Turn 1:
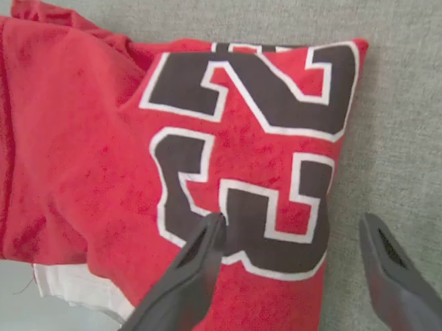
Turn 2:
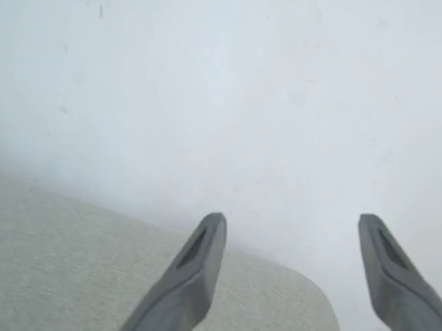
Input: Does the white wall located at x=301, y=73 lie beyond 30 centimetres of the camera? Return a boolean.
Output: True
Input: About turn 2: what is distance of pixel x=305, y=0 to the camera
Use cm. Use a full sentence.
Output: The camera is separated from pixel x=305, y=0 by 40.9 centimetres.
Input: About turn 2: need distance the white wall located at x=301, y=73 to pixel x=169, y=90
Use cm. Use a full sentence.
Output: The real-world distance between the white wall located at x=301, y=73 and pixel x=169, y=90 is approximately 18.0 centimetres.
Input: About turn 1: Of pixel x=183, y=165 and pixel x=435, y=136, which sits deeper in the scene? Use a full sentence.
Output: Out of pixel x=183, y=165 and pixel x=435, y=136, the one further from the camera is pixel x=183, y=165.
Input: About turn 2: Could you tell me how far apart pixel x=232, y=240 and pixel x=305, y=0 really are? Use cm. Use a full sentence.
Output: Pixel x=232, y=240 and pixel x=305, y=0 sit about 38.1 centimetres from each other.
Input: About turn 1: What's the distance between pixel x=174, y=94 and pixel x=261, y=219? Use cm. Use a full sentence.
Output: Pixel x=174, y=94 and pixel x=261, y=219 sit about 6.5 centimetres from each other.
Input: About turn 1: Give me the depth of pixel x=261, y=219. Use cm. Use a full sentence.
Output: The camera sees pixel x=261, y=219 at a depth of 12.0 centimetres.
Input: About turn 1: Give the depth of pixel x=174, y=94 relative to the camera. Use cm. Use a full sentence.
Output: In camera coordinates, pixel x=174, y=94 has a depth of 15.0 centimetres.
